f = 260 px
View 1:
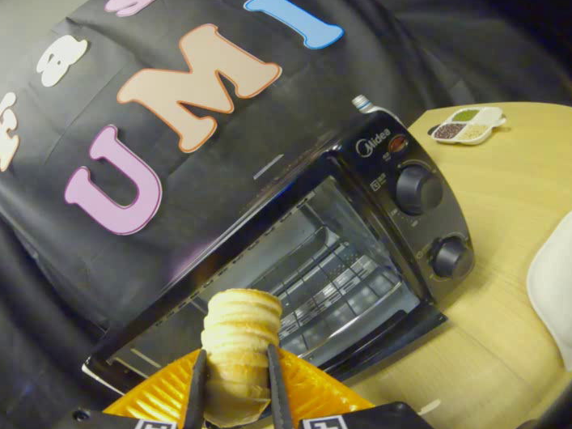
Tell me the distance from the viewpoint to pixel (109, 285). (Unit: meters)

0.727

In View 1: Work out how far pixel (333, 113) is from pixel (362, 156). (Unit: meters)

0.565

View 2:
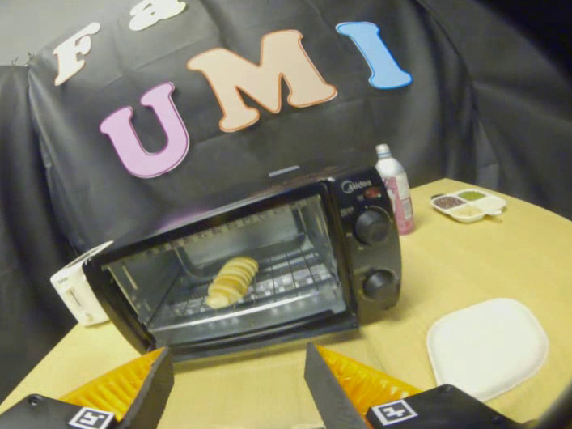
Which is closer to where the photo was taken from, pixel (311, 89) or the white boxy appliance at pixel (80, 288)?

white boxy appliance at pixel (80, 288)

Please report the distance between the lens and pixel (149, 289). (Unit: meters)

0.319

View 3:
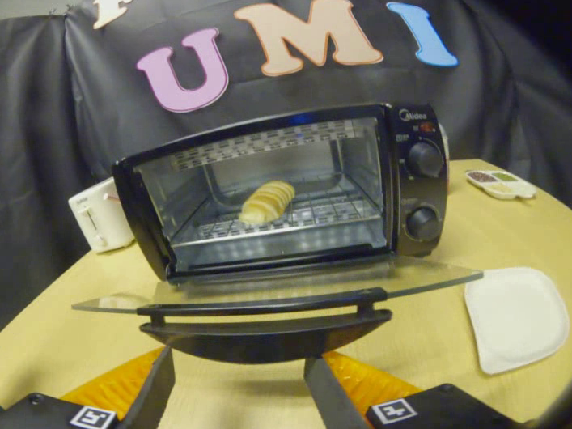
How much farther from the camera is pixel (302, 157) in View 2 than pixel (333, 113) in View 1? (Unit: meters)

0.102

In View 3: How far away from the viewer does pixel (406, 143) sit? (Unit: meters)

0.228

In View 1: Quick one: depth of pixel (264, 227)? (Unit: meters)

0.166

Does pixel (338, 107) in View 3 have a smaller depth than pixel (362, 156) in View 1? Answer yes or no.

no

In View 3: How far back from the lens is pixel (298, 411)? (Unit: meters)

0.146

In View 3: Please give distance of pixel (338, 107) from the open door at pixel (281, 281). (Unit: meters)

0.234

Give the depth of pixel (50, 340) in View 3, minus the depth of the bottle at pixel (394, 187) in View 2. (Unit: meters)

-0.239

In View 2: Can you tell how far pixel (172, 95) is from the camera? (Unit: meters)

0.685

